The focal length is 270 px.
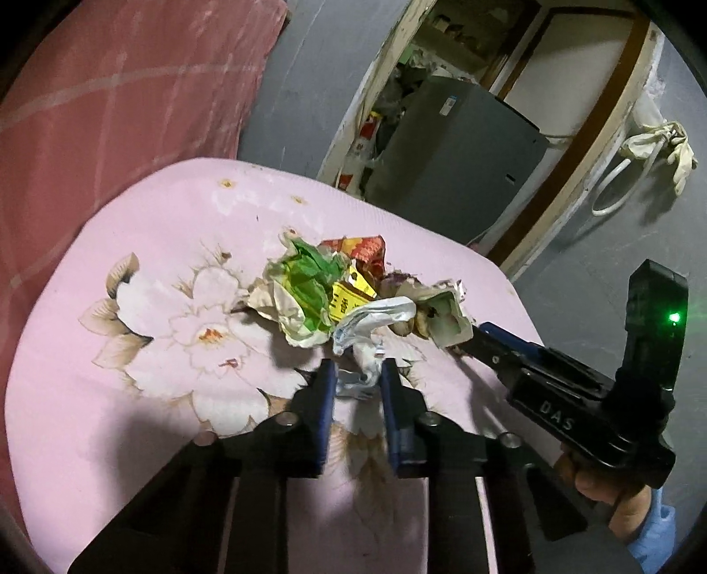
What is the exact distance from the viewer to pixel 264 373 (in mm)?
115

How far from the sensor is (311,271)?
0.11 m

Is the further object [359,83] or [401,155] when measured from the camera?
[401,155]

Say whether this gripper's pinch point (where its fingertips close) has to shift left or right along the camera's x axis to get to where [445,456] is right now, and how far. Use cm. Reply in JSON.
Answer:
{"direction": "right", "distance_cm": 2.4}

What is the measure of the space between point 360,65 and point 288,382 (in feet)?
2.00

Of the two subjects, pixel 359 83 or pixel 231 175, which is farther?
pixel 359 83

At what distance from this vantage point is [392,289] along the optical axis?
0.571 ft

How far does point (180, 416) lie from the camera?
8.4 cm

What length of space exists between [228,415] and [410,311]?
9.6cm

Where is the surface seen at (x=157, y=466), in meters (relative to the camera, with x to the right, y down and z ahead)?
(-0.074, 0.063, 0.066)

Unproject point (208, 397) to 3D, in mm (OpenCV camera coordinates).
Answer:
(-61, 42, 95)

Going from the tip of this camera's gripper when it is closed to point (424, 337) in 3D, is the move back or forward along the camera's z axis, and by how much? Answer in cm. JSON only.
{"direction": "forward", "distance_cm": 5.5}

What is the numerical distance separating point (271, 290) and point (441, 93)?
1.22m

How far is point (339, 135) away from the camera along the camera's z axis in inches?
21.41

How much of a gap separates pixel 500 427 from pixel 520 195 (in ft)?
4.10

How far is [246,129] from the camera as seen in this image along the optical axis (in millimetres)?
491

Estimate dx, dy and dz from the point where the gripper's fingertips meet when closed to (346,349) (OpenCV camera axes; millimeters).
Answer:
(-4, -9, 2)

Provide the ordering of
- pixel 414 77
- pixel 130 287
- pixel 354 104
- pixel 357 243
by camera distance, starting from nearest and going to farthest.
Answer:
pixel 130 287
pixel 357 243
pixel 354 104
pixel 414 77

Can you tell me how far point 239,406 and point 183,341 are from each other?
0.04 metres

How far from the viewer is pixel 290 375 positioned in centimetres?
12.0

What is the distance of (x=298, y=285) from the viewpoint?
4.43 inches

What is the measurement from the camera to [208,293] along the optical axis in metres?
0.13

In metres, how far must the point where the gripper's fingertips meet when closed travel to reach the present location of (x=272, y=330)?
0.04

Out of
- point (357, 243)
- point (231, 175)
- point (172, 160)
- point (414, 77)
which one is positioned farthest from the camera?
point (414, 77)

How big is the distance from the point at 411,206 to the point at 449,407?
3.447 feet

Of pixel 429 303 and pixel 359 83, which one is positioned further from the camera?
pixel 359 83

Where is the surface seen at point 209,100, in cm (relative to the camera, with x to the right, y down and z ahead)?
(-18.5, -25.1, 23.8)
